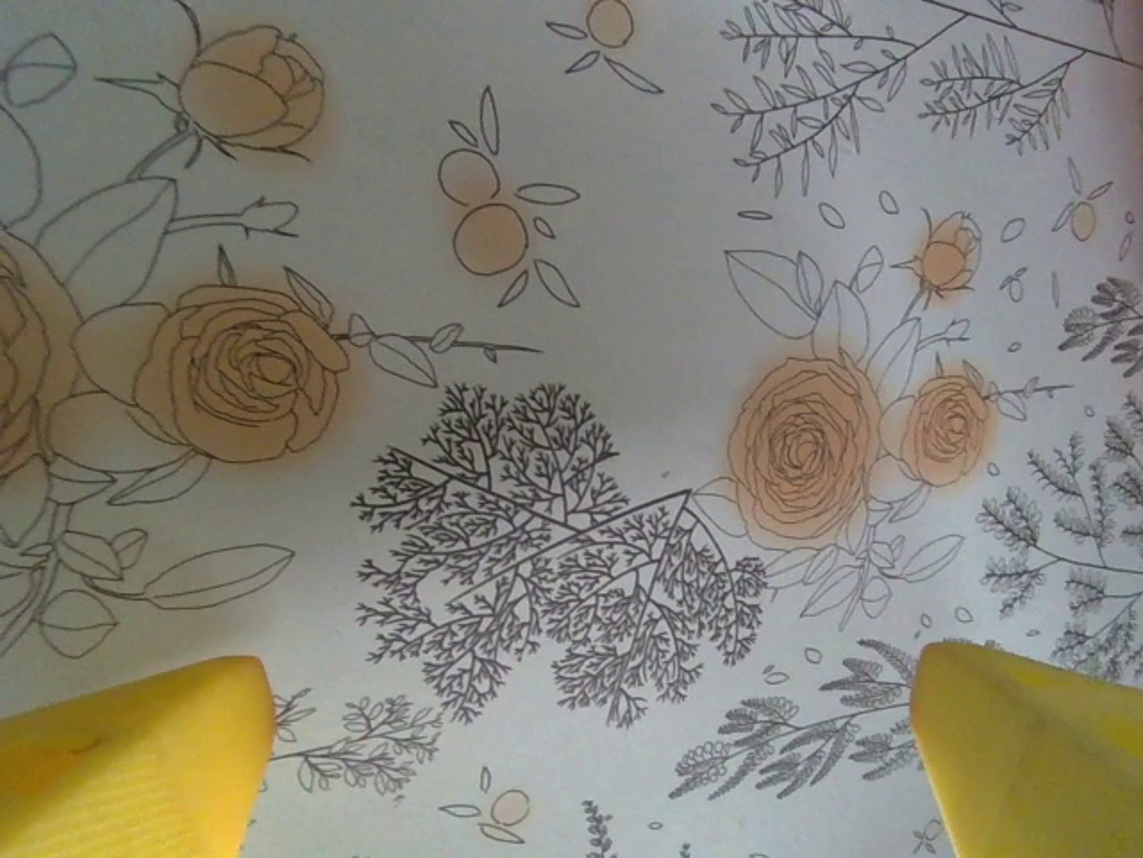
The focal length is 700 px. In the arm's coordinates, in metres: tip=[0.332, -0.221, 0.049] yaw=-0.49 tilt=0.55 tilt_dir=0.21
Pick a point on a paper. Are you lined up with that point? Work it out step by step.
Paper: at (574, 379)
Spot straight below the gripper: (511, 607)
Offset right in the picture ≈ 0.011 m
Offset up in the picture ≈ 0.040 m
Picture right, in the arm's axes = (cos(yaw), sin(yaw)) = (cos(-0.49), sin(-0.49)) = (0.882, -0.471)
Picture up, in the arm's axes = (-sin(yaw), cos(yaw)) = (0.471, 0.882)
Move = offset right * picture right + offset up * picture up = 0.011 * (0.882, -0.471) + 0.040 * (0.471, 0.882) = (0.029, 0.030) m
Target = tip + move = (0.332, -0.221) + (0.029, 0.030) = (0.361, -0.191) m
Distance to move = sqrt(0.029^2 + 0.030^2) = 0.042 m
Lined up (within 0.02 m)? 0.042 >= 0.02, so no
